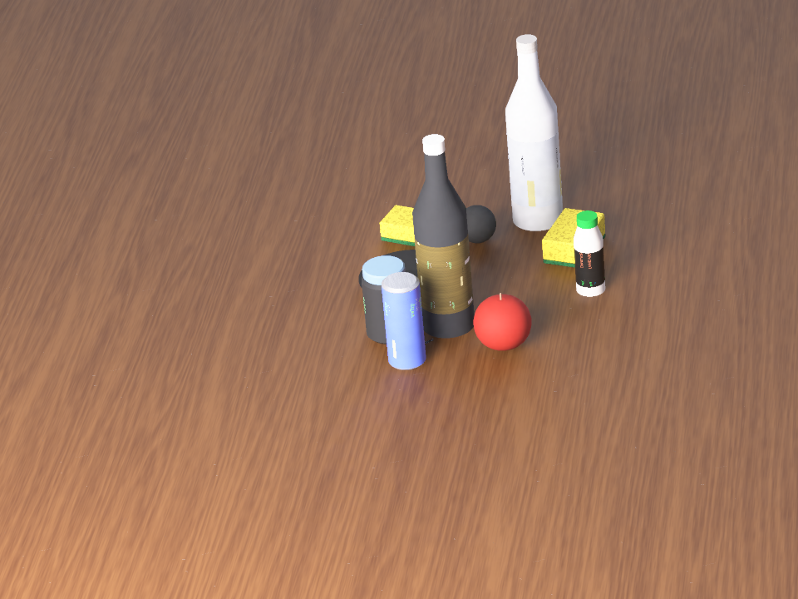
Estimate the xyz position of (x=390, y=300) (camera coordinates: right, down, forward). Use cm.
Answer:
(-1.2, 0.2, 468.2)

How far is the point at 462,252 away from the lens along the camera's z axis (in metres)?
4.75

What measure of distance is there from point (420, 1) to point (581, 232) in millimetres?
1015

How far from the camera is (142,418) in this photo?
468.6 centimetres

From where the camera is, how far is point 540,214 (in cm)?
502.7

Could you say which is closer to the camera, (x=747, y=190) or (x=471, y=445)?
(x=471, y=445)

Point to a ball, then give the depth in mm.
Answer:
(480, 223), 4988 mm

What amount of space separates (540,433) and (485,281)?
0.41 metres

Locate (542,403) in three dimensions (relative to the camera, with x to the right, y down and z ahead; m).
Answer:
(0.197, 0.143, 4.641)

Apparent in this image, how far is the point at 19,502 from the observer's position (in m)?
4.54

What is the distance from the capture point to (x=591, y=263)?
4.84 metres

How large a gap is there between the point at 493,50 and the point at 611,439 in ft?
3.84

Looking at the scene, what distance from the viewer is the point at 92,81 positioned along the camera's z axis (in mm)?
5566

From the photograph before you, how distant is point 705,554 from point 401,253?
0.87 m

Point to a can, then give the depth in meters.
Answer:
(403, 320), 4.693 meters

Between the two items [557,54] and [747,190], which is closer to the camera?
[747,190]

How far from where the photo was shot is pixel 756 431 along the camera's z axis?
14.906 feet

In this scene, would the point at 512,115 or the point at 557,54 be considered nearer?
the point at 512,115

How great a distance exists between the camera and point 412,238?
5023 mm
